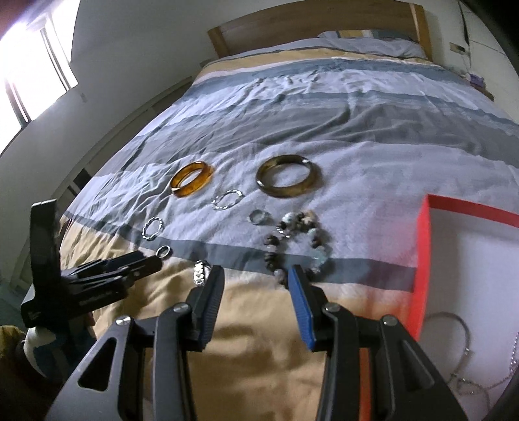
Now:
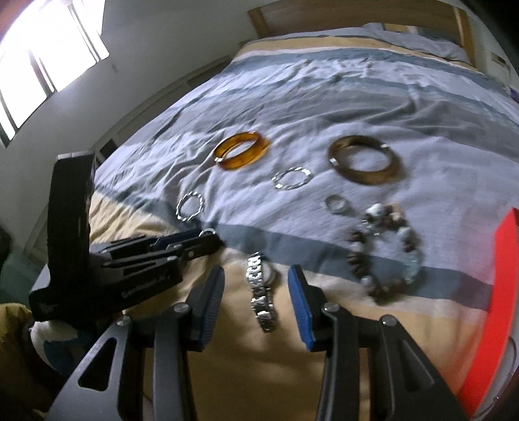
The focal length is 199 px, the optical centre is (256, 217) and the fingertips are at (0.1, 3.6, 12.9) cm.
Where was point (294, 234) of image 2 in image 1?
[225, 243]
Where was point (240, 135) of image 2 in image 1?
[191, 165]
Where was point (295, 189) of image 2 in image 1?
[228, 209]
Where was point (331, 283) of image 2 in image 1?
[252, 277]
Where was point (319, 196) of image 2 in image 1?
[245, 212]
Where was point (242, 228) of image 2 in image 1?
[189, 242]
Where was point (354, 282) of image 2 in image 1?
[269, 275]
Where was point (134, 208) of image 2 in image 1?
[110, 235]
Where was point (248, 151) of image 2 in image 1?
[196, 179]
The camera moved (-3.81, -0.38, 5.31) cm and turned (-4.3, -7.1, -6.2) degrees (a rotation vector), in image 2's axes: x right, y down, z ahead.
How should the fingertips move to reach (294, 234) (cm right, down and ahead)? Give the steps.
Same point in image 1: (225, 243)
Lens distortion: small
With the camera's turn undone = (225, 243) rotated by (4.3, 7.1, 6.2) degrees = (248, 226)
Disparity in x = 248 - 294 = -46 px
Pixels from centre = 248 - 256 = -8 px
Depth = (focal length * move right - pixels from centre * move ahead) / disparity = (199 * (-3.81) - (-8) * 5.31) / (-46) = (-758.19 - (-42.48)) / (-46) = -715.71 / (-46) = 15.6 cm
Right of the camera = (x - centre x) * depth / focal length = (294 - 256) * 15.6 / 199 = 3.0 cm
Down from the camera = (y - centre y) * depth / focal length = (234 - 217) * 15.6 / 199 = 1.3 cm
From the fingertips = (right, down, depth) - fingertips = (3.0, 1.3, 15.6) - (0.1, 3.6, 12.9) = (2.9, -2.3, 2.7) cm
Between the fingers? no
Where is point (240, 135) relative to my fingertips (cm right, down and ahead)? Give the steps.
Same point in image 1: (191, 165)
Lens distortion: too large to triangulate
Depth: about 28.2 cm
Right of the camera: about -2.5 cm
Down from the camera: about -12.4 cm
From the fingertips = (right, down, depth) - fingertips = (-2.5, -12.4, 28.2) - (0.1, 3.6, 12.9) = (-2.6, -16.0, 15.3) cm
Between the fingers? no
